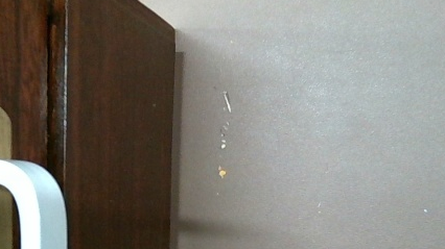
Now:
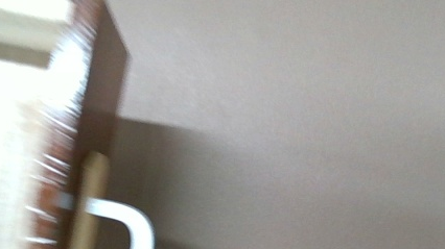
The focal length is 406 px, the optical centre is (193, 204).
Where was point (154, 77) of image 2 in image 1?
out of view
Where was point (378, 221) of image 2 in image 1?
out of view
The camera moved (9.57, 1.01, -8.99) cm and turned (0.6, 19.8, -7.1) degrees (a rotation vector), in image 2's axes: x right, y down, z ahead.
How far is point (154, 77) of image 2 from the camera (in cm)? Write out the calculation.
Same point in image 1: out of view, so can't triangulate
Depth by eye ≈ 32.8 cm
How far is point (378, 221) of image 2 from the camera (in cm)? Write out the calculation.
Same point in image 1: out of view, so can't triangulate
Depth by eye ≈ 31.9 cm
